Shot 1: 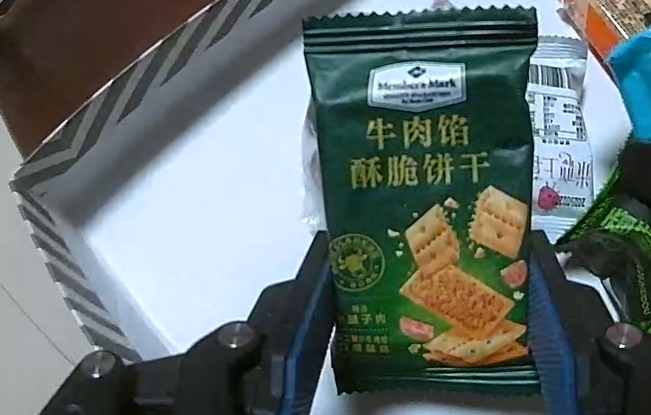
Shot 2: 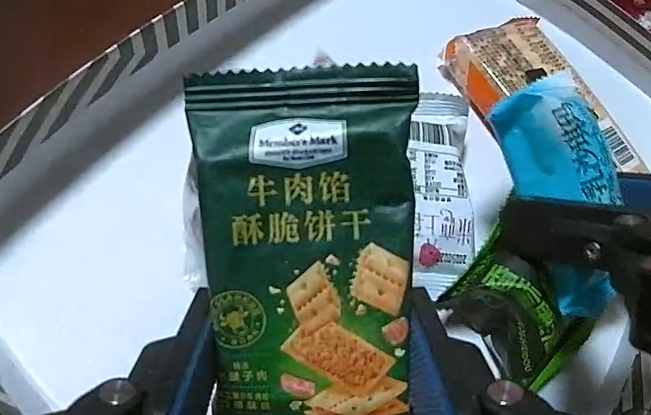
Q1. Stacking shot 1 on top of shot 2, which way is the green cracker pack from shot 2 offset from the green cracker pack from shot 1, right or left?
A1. Left.

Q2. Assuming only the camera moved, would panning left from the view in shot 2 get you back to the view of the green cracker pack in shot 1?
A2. Yes.

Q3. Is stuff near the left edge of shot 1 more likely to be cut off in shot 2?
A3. Yes.

